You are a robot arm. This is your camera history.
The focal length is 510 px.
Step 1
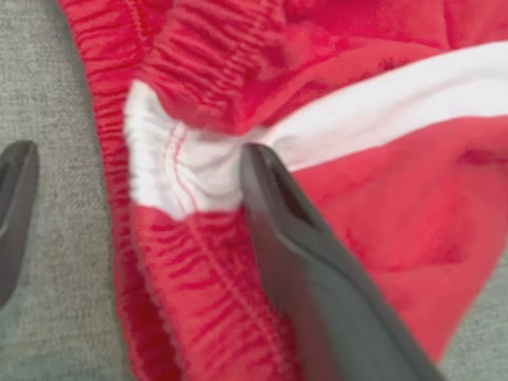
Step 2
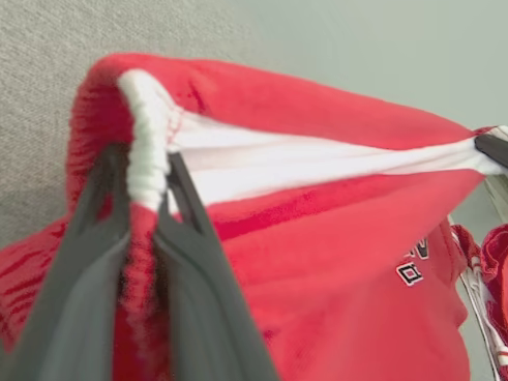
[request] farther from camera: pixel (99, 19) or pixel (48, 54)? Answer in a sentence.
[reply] Pixel (99, 19), it's more distant.
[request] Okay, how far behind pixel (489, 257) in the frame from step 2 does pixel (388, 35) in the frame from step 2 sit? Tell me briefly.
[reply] by 317 mm
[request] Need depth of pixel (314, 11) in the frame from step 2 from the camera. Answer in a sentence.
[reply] Pixel (314, 11) in the frame from step 2 sits about 791 mm away.
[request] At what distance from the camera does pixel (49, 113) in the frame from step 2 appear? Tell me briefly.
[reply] Approximately 152 mm.
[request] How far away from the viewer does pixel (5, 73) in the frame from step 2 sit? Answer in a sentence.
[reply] The depth is 141 mm.
